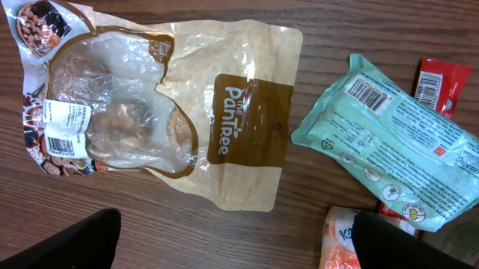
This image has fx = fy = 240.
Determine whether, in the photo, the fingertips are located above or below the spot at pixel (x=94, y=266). above
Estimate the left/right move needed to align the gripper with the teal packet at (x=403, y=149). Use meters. right 0.11 m
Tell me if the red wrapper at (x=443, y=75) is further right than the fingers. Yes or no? yes
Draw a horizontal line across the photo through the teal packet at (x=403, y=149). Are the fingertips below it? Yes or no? yes
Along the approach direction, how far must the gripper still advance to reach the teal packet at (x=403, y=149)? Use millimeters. about 76 mm
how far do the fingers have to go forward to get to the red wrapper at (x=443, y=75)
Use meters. about 0.11 m
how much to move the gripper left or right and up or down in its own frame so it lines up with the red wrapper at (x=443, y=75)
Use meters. right 0.15 m, up 0.04 m
